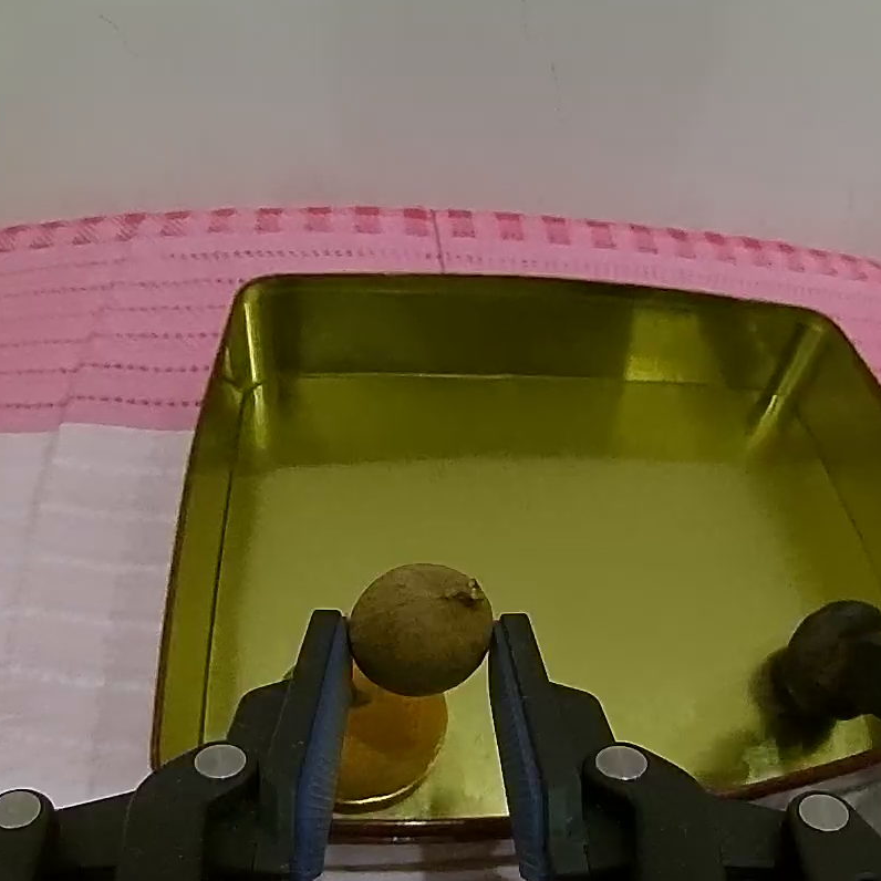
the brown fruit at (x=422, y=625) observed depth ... 11 centimetres
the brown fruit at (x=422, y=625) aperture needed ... 2 centimetres
